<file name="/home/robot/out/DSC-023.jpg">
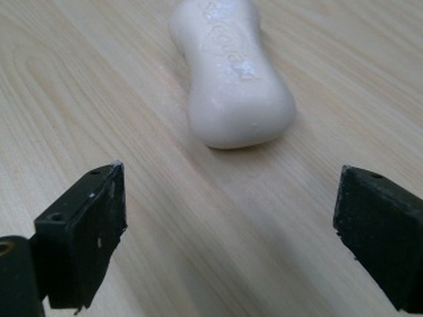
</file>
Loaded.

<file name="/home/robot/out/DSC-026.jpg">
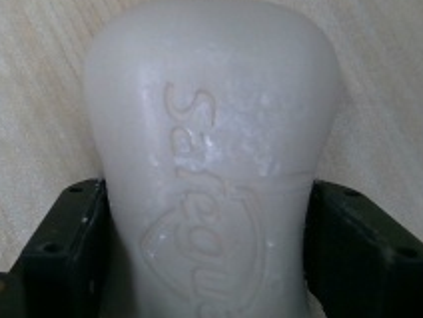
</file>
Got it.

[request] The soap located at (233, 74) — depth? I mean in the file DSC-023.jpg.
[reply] Approximately 5 in.
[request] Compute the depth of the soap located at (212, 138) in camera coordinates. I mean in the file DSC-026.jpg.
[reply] Approximately 3 in.
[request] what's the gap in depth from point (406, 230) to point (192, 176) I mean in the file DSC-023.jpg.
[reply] Approximately 3 in.
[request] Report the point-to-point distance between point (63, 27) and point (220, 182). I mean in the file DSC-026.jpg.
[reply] Approximately 2 in.
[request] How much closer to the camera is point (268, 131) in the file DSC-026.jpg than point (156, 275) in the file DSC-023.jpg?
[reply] 2 in.
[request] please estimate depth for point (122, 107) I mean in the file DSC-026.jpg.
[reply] Approximately 3 in.
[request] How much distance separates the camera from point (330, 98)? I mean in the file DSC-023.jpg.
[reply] Approximately 6 in.
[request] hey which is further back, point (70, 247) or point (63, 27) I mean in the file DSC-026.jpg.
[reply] Point (63, 27).
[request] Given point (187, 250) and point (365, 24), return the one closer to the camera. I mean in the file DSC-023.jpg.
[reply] Point (187, 250).
